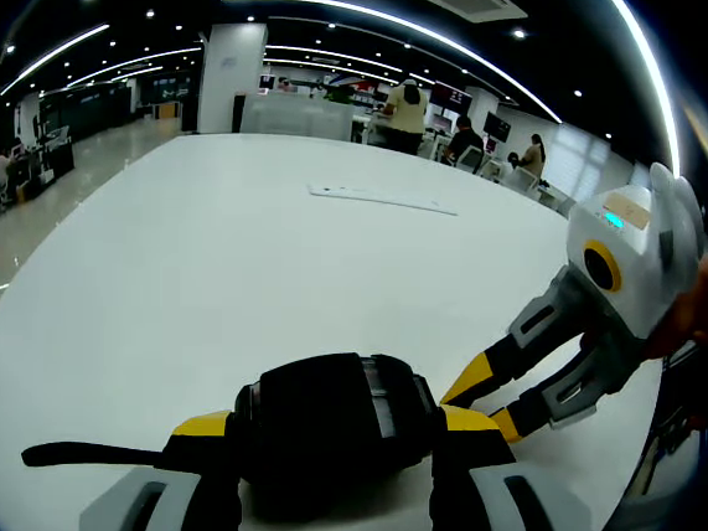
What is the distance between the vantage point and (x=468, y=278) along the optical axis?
31.8cm

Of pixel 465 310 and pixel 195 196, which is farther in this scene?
pixel 195 196

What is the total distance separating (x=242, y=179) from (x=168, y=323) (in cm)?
33.1

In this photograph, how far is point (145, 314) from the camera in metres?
0.16

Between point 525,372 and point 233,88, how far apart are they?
5.83 m

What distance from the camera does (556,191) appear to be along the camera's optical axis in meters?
3.93

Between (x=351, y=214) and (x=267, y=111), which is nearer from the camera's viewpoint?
(x=351, y=214)

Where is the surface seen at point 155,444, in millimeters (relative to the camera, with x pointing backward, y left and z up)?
(-93, 116, -102)

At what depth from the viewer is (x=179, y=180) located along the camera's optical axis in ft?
1.25

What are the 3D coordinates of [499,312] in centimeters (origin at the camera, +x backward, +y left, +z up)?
(-27.5, -17.2, -5.2)

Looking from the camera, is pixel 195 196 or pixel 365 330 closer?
pixel 365 330

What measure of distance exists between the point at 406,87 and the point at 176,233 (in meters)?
3.50

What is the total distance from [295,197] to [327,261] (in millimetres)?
167

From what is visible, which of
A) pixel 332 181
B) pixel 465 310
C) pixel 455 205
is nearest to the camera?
pixel 465 310

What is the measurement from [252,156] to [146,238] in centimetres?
38.6

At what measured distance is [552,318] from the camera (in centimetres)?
13.4

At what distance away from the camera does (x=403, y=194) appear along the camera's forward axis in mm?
534

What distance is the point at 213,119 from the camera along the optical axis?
13.453ft

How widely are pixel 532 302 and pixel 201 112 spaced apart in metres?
5.76

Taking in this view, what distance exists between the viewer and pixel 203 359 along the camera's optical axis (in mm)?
152

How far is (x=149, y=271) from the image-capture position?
20.1cm

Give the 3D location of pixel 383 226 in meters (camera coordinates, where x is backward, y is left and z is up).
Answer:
(-0.379, -0.043, 0.057)

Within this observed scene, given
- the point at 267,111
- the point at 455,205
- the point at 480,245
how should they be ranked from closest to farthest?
1. the point at 480,245
2. the point at 455,205
3. the point at 267,111
